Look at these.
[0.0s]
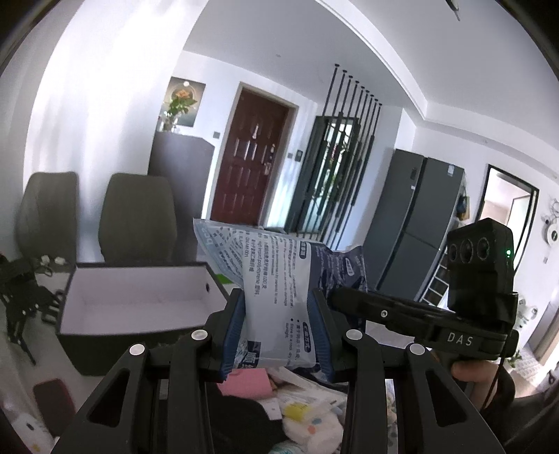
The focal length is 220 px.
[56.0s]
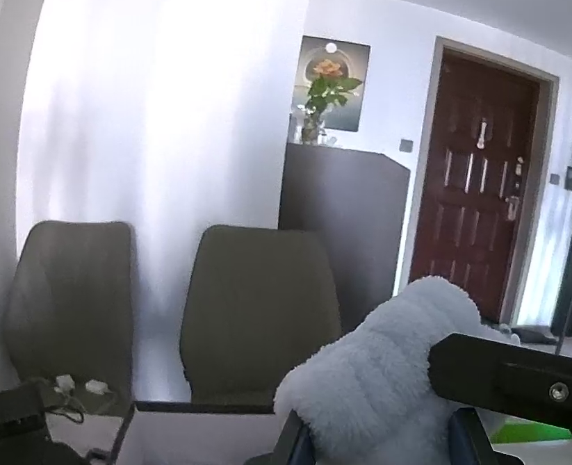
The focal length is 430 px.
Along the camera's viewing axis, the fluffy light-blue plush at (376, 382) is 10 centimeters out.
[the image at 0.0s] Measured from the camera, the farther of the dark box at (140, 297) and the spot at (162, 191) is the spot at (162, 191).
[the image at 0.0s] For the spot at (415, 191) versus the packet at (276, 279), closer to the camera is the packet at (276, 279).
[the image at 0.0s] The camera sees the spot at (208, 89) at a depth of 208 centimeters.
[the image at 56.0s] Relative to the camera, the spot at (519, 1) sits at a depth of 201 centimeters.
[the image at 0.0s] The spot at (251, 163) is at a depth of 299 centimeters.
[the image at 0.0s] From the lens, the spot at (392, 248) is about 214 centimeters away.
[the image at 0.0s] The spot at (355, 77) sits 173 centimeters from the camera.
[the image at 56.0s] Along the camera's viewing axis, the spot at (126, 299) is 107 centimeters out.
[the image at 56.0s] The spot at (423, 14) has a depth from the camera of 254 centimeters.
